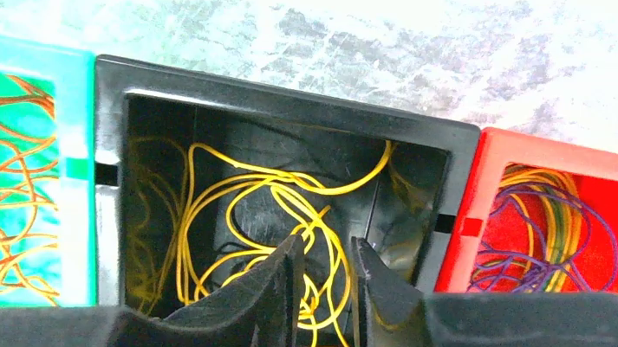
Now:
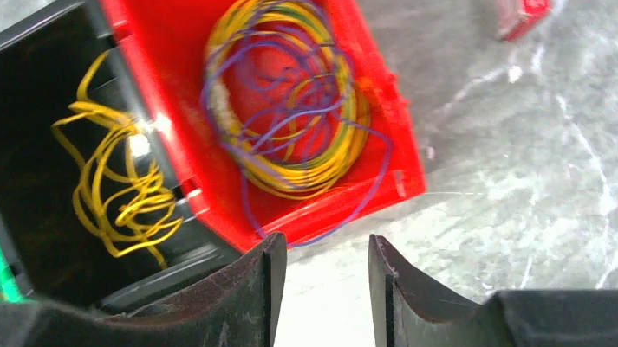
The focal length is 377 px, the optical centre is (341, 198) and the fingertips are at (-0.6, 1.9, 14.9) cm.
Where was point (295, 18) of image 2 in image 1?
[552, 212]
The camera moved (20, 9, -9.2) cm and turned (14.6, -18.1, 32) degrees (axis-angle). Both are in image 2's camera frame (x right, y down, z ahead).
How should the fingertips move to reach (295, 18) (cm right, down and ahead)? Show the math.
Same point in image 1: (552, 212)
Lens distortion: small
Corrected for the turn = (552, 212) rotated by (-14.6, 18.1, -32) degrees = (738, 136)
Disparity in x = 738 - 295 = 443 px
Pixels from centre = 738 - 341 = 397 px
Depth = (focal length * move right - pixels from centre * move ahead) / disparity = (377 * 20 - 397 * (-9.2)) / 443 = (7540 - (-3652.4)) / 443 = 11192.4 / 443 = 25.3 cm
Right of the camera = (x - centre x) * depth / focal length = (295 - 341) * 25.3 / 377 = -3.1 cm
Down from the camera = (y - centre y) * depth / focal length = (18 - 198) * 25.3 / 377 = -12.1 cm
Offset = (right, down, depth) - fingertips = (-3.1, -12.1, 25.3) - (-0.6, 1.9, 14.9) = (-2.5, -14.0, 10.4) cm
Is that point where the fingertips would close? no
